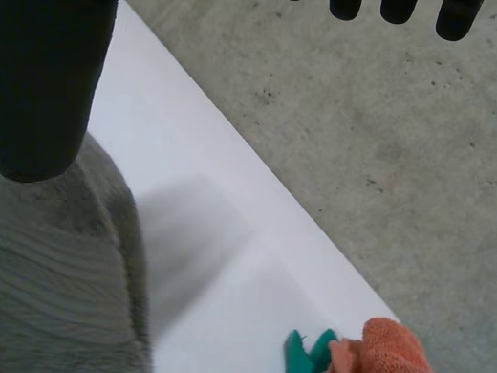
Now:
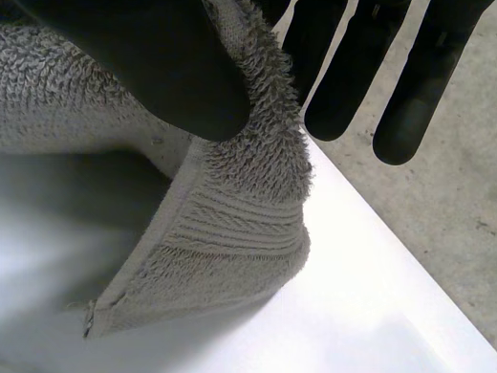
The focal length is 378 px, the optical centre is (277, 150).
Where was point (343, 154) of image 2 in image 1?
[241, 114]
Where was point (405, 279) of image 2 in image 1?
[294, 236]
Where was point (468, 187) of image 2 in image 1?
[359, 147]
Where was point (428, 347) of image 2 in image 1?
[308, 299]
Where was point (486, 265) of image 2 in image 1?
[373, 220]
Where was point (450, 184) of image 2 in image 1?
[343, 143]
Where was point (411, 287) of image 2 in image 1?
[300, 243]
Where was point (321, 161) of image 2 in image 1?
[217, 120]
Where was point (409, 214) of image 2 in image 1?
[305, 174]
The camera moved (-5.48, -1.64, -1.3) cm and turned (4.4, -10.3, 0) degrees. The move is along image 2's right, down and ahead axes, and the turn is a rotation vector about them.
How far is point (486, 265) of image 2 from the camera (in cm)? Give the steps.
Same point in image 1: (373, 220)
Lens distortion: small
With the camera's turn undone = (373, 220) rotated by (-4.4, 10.3, 0) degrees = (452, 256)
Shift in x = 452 - 486 = -34 px
Pixels from centre = 452 - 277 = 175 px
Depth = (focal length · move right - pixels from centre · move ahead) / shift = (378 · (-5.48) - 175 · (-1.3)) / (-34) = (-2071.44 - (-227.5)) / (-34) = -1843.94 / (-34) = 54.2 cm
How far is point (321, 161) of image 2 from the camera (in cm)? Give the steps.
Same point in image 1: (217, 120)
Lens distortion: small
With the camera's turn undone = (217, 120) rotated by (-4.4, 10.3, 0) degrees = (286, 149)
Shift in x = 286 - 321 = -35 px
Pixels from centre = 286 - 277 = 9 px
Depth = (focal length · move right - pixels from centre · move ahead) / shift = (378 · (-5.48) - 9 · (-1.3)) / (-35) = (-2071.44 - (-11.7)) / (-35) = -2059.74 / (-35) = 58.8 cm
